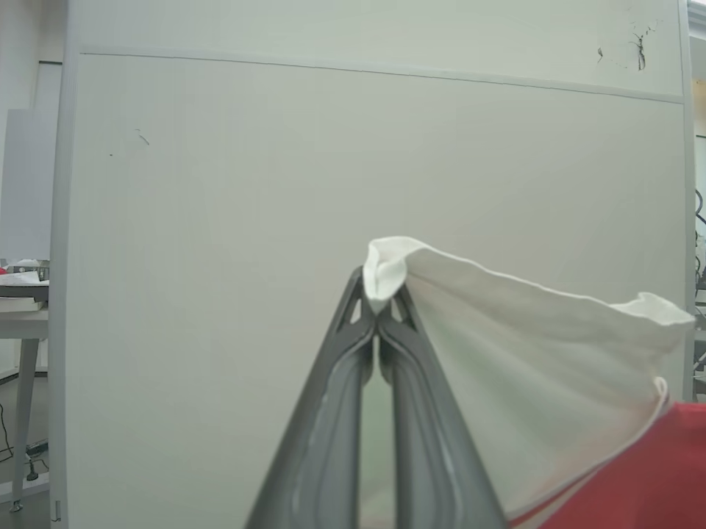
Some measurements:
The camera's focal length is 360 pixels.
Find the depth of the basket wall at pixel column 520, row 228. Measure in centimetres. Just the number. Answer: not in frame
